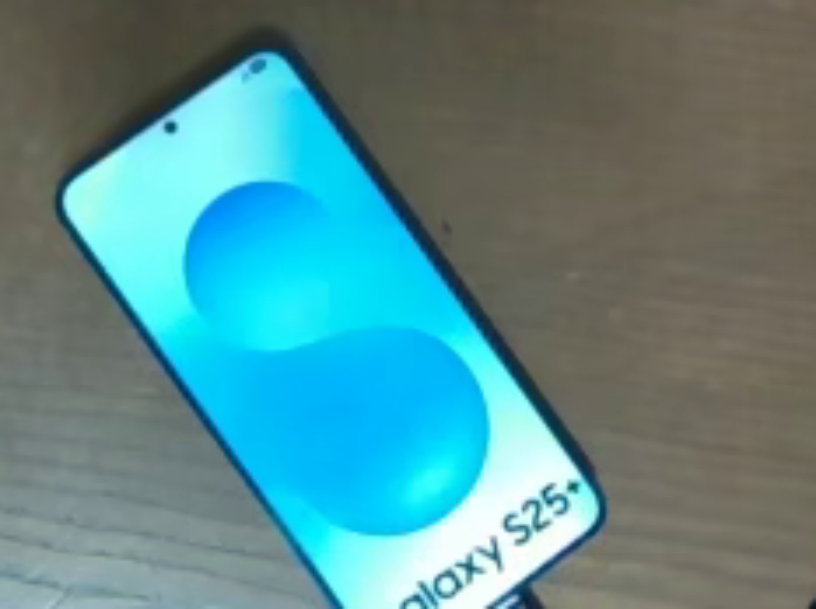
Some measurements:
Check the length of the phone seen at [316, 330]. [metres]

0.157 m

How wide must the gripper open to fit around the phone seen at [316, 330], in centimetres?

7.6 cm

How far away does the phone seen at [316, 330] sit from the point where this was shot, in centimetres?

29.9 cm

